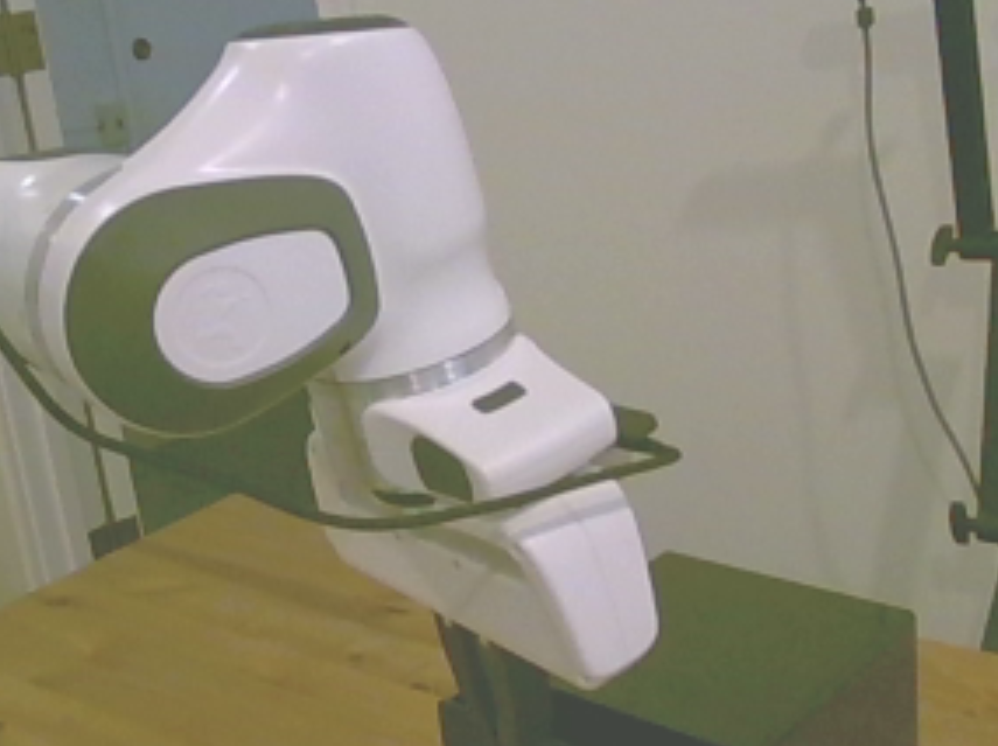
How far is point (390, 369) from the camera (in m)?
0.515
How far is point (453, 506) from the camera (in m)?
0.519
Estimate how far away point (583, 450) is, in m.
0.502
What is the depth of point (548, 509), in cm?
49.7
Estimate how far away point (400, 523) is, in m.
0.588
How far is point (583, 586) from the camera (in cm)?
49.6
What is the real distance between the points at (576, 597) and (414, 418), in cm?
8.7
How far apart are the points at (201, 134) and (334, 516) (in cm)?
23.0
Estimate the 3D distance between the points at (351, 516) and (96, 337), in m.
0.208
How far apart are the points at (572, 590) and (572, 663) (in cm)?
3.5
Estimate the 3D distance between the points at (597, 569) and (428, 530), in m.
0.097
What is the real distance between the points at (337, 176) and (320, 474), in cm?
19.4
